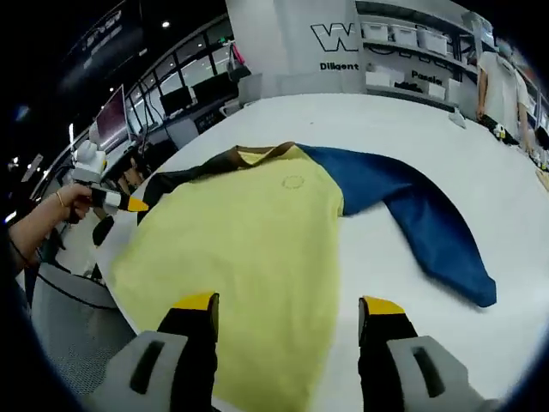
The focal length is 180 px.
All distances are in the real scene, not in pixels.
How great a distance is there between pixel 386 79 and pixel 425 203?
201.0 cm

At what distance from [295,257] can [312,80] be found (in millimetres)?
1132

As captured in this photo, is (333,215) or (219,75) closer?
(333,215)

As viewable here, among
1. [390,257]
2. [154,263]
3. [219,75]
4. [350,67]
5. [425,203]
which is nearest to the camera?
[390,257]

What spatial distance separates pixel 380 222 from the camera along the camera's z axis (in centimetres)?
19.9

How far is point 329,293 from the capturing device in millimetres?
153

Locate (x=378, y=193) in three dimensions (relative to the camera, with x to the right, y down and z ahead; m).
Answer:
(0.125, -0.029, 0.218)

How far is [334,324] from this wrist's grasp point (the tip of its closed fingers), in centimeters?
5.0

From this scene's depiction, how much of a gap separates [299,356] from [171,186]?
404 millimetres

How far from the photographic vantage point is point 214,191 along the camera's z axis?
304 mm

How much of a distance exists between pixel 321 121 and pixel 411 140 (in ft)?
0.859

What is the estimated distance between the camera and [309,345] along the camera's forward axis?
0.400ft

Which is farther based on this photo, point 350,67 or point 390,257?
point 350,67

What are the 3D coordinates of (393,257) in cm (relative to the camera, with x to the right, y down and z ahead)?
(11.5, 4.5, 16.5)

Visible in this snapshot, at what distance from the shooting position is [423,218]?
0.181 meters

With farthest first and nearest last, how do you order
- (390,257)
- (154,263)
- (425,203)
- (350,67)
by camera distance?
(350,67)
(154,263)
(425,203)
(390,257)

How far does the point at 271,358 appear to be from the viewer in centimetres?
11.8

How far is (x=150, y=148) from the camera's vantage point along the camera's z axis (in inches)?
79.96

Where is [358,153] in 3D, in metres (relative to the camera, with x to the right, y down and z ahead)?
(0.131, -0.110, 0.290)

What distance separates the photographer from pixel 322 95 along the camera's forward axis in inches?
31.63

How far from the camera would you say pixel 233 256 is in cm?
20.3

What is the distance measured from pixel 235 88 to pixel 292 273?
2820 millimetres

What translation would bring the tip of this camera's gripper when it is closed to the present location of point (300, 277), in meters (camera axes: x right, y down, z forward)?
(0.004, 0.006, 0.043)

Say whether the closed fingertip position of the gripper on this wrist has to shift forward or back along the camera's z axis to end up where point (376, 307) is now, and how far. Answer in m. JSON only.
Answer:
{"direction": "back", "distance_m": 0.046}

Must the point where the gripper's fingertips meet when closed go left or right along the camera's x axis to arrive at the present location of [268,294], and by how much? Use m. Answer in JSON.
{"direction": "left", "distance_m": 0.028}

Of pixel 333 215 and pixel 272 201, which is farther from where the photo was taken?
pixel 272 201

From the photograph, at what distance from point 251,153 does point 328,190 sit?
180 mm
